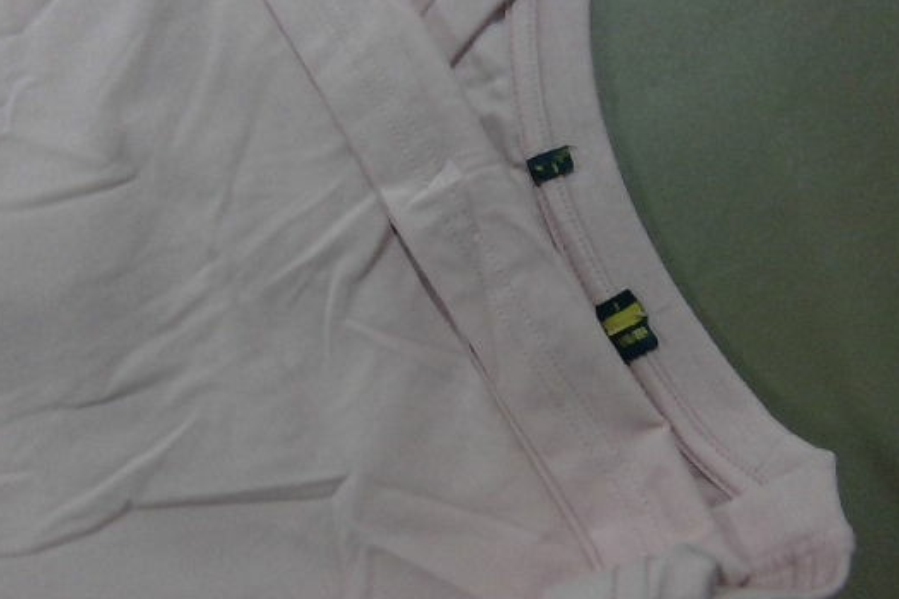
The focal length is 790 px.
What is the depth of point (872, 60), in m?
0.212
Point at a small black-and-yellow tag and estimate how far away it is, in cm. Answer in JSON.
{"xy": [629, 320], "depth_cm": 22.3}
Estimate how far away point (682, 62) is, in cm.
22.1
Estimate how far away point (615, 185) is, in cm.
22.5
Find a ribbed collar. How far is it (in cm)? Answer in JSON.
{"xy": [557, 77], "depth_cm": 22.8}
